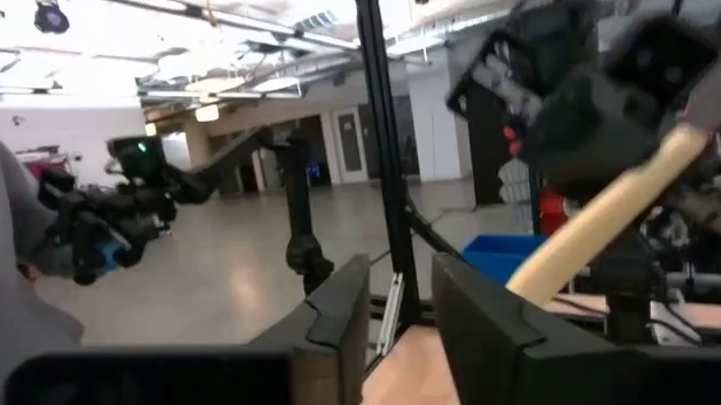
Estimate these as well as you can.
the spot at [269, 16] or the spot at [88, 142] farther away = the spot at [88, 142]
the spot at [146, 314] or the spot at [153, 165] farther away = the spot at [146, 314]
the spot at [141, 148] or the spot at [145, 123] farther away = the spot at [145, 123]
